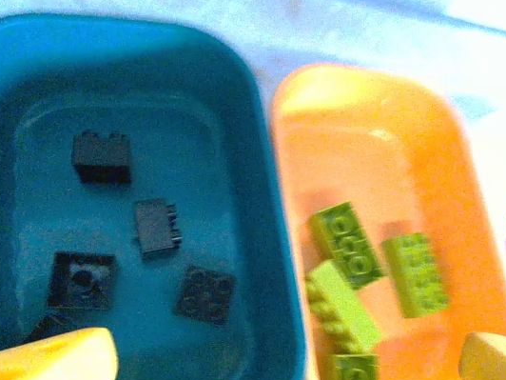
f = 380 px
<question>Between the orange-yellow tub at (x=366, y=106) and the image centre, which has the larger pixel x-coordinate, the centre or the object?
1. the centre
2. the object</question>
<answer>2.</answer>
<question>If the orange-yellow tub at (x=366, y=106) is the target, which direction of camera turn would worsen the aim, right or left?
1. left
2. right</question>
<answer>1.</answer>
